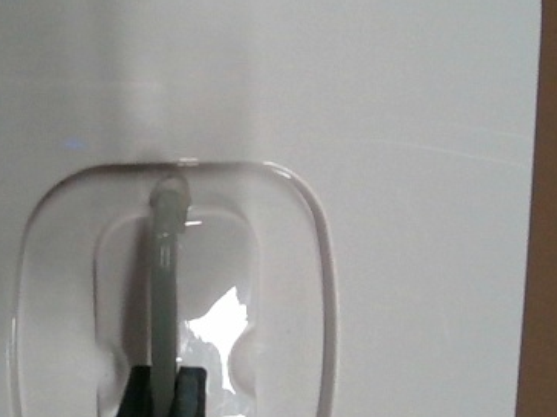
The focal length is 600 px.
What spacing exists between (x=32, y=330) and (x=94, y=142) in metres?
0.062

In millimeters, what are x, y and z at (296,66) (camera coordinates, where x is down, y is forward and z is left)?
(-45, 190, -5)

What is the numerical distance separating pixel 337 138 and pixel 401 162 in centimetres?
2.5

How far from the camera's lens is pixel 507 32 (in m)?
0.209

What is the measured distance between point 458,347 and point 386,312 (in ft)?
0.107

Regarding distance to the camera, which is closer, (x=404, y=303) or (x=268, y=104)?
(x=268, y=104)

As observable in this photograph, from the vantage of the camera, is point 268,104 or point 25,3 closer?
point 25,3

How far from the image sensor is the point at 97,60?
170mm

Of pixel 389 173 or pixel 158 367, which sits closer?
pixel 158 367

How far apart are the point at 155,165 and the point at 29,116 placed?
0.040 meters

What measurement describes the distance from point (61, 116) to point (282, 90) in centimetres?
6.9

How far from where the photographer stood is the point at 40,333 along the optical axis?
17.8 cm

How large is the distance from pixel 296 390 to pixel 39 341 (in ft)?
0.294

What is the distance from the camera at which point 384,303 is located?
0.699 ft

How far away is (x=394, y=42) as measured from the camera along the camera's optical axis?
19.8 centimetres

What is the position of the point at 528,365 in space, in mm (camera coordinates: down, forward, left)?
(102, 407, -160)

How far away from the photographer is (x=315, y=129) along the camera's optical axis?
196 mm

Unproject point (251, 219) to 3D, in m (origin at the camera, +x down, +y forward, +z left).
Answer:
(0.003, 0.195, 0.009)

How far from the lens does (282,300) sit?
0.669 feet

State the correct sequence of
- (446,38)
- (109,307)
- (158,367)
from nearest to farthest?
1. (158,367)
2. (109,307)
3. (446,38)

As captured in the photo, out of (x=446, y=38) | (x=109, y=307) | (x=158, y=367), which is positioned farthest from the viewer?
(x=446, y=38)

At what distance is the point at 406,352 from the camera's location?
8.63 inches

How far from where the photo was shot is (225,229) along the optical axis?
0.630 feet
